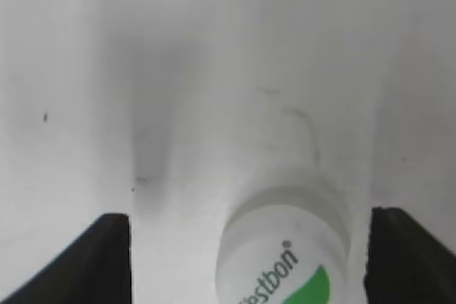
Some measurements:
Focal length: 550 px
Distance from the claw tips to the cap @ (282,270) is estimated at 0.3 in.
